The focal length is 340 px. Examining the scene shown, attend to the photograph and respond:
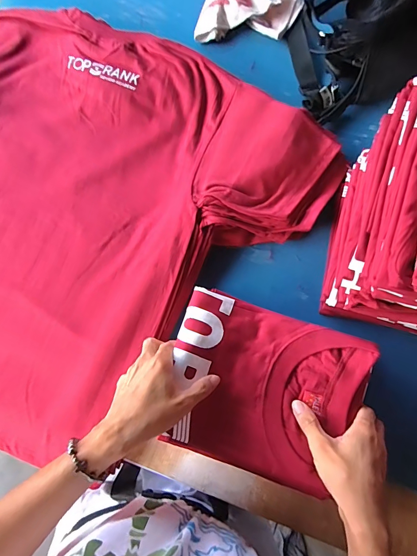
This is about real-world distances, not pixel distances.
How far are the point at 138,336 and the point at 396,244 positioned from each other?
0.332m

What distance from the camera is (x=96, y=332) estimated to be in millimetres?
475

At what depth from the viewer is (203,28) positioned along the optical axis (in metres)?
0.647

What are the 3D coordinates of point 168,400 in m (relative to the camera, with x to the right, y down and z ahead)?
(-0.043, 0.129, 0.361)

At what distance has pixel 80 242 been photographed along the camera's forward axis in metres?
0.516

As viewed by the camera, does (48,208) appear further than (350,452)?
Yes

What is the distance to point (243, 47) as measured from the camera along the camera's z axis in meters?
0.650

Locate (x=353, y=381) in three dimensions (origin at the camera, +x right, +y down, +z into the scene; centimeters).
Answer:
(17.1, 12.3, 40.4)

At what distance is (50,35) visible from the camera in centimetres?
59.9

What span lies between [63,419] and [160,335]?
0.544ft

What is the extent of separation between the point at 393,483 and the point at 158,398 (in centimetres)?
34.4

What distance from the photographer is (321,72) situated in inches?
24.34

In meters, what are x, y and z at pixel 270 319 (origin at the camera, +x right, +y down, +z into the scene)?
(0.080, 0.053, 0.443)

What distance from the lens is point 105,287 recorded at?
0.494 meters

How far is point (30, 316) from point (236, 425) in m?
0.317

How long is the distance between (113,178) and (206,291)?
0.254m

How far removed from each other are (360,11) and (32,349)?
760 millimetres

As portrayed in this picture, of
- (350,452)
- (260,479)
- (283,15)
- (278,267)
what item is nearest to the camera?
(350,452)

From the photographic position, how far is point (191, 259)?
50.2 centimetres

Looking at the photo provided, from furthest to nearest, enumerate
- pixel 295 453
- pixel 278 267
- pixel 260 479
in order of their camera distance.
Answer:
pixel 278 267, pixel 260 479, pixel 295 453

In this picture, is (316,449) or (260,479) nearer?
(316,449)

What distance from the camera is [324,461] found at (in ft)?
1.144
